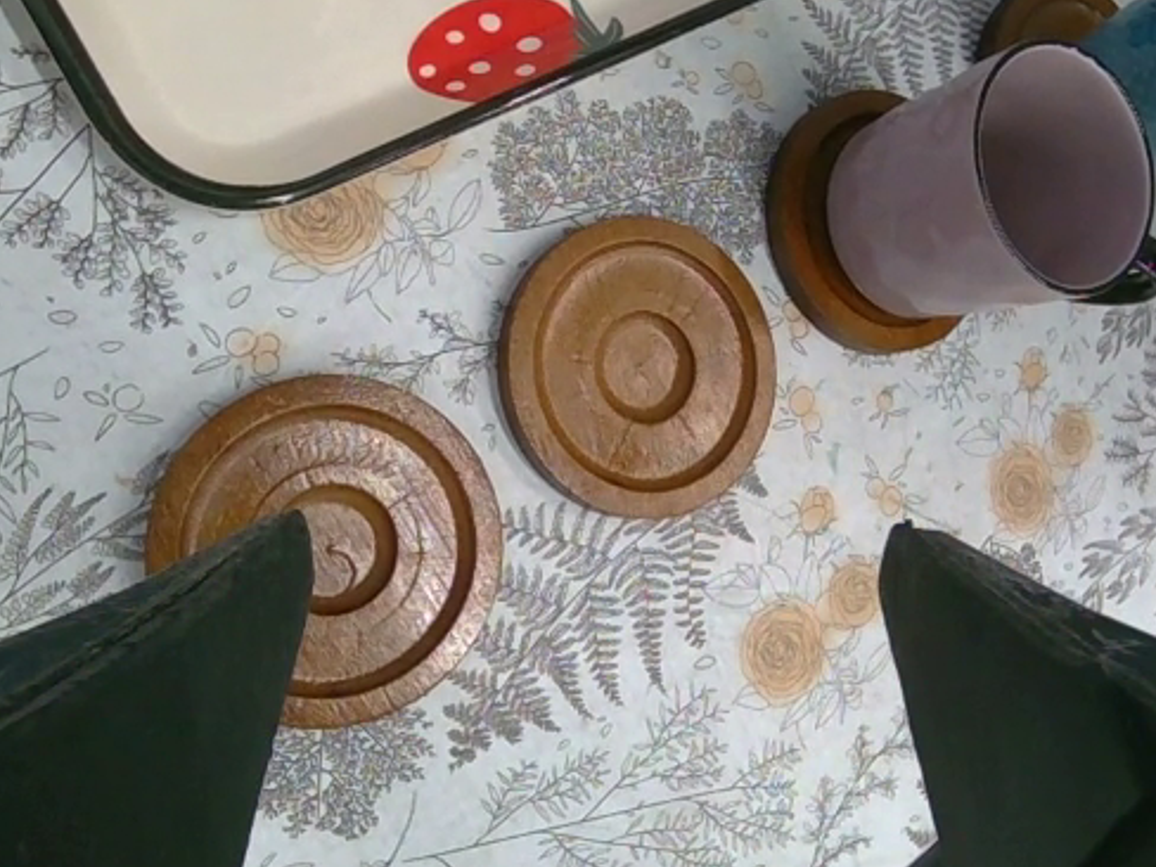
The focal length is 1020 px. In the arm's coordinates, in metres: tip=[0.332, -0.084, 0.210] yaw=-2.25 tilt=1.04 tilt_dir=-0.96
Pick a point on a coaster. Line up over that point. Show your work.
Coaster: at (330, 448)
Spot straight below the gripper: (339, 540)
Error right in the image ≈ -0.004 m
Error up in the image ≈ 0.029 m
Image right, in the arm's axes = (cos(yaw), sin(yaw)) = (cos(-2.25), sin(-2.25)) = (-0.628, -0.778)
Image up, in the arm's axes = (-sin(yaw), cos(yaw)) = (0.778, -0.628)
Move = error right · image right + error up · image up = -0.004 · (-0.628, -0.778) + 0.029 · (0.778, -0.628) = (0.025, -0.015) m
New position = tip + move = (0.332, -0.084) + (0.025, -0.015) = (0.357, -0.099) m
Distance to move = √(0.025² + (-0.015)²) = 0.029 m
Lined up to begin with (within 0.02 m)? 0.029 ≥ 0.02, so no
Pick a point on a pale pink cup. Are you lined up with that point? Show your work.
Pale pink cup: at (936, 223)
Spot straight below the gripper: (339, 540)
Error right in the image ≈ 0.187 m
Error up in the image ≈ 0.110 m
Image right, in the arm's axes = (cos(yaw), sin(yaw)) = (cos(-2.25), sin(-2.25)) = (-0.628, -0.778)
Image up, in the arm's axes = (-sin(yaw), cos(yaw)) = (0.778, -0.628)
Move = error right · image right + error up · image up = 0.187 · (-0.628, -0.778) + 0.110 · (0.778, -0.628) = (-0.032, -0.215) m
New position = tip + move = (0.332, -0.084) + (-0.032, -0.215) = (0.300, -0.299) m
Distance to move = √((-0.032)² + (-0.215)²) = 0.217 m
Lined up (within 0.02 m)? 0.217 ≥ 0.02, so no
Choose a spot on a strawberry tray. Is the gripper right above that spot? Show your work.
Strawberry tray: at (294, 17)
Spot straight below the gripper: (339, 540)
Error right in the image ≈ -0.021 m
Error up in the image ≈ 0.167 m
Image right, in the arm's axes = (cos(yaw), sin(yaw)) = (cos(-2.25), sin(-2.25)) = (-0.628, -0.778)
Image up, in the arm's axes = (-sin(yaw), cos(yaw)) = (0.778, -0.628)
Move = error right · image right + error up · image up = -0.021 · (-0.628, -0.778) + 0.167 · (0.778, -0.628) = (0.143, -0.089) m
New position = tip + move = (0.332, -0.084) + (0.143, -0.089) = (0.475, -0.173) m
Distance to move = √(0.143² + (-0.089)²) = 0.168 m
Lined up (within 0.02 m)? 0.168 ≥ 0.02, so no
